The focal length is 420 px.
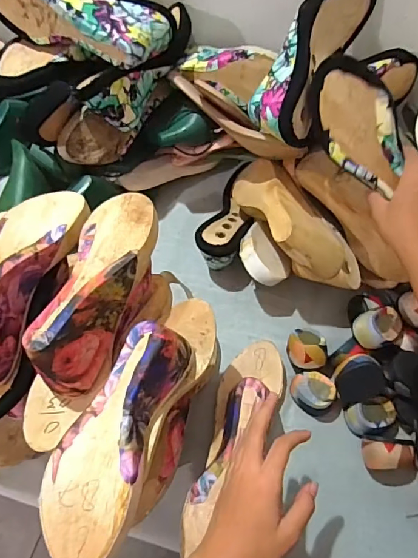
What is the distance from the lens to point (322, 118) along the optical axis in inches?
19.32

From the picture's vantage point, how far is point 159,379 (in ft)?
1.311

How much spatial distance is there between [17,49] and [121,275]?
397mm

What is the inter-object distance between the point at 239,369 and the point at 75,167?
390 millimetres

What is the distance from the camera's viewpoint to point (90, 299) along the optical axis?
410 millimetres

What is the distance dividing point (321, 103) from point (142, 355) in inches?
13.55

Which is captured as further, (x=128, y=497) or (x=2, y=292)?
(x=2, y=292)

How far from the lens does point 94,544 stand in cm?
31.8

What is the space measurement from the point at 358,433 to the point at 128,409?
34.0 cm

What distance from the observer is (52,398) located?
0.449 m

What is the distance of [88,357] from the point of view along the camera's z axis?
427 millimetres

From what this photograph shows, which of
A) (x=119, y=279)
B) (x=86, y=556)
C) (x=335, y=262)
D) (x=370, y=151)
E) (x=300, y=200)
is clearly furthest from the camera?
(x=300, y=200)

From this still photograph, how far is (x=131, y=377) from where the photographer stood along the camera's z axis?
0.376 metres

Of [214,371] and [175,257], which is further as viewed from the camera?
[175,257]

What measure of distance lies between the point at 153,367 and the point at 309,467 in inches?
11.41

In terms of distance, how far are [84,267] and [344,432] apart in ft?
1.317

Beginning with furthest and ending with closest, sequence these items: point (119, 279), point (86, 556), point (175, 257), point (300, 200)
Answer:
1. point (175, 257)
2. point (300, 200)
3. point (119, 279)
4. point (86, 556)

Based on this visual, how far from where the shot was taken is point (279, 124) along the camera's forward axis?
49.1 cm

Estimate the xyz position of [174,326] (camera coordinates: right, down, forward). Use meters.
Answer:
(-0.040, 0.055, 0.483)

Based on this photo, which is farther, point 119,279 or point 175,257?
point 175,257

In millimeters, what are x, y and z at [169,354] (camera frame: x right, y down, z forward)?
(-38, 74, 404)

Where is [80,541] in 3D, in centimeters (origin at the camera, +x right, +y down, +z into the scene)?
(-10.1, 20.7, 32.1)

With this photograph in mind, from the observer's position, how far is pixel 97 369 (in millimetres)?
443
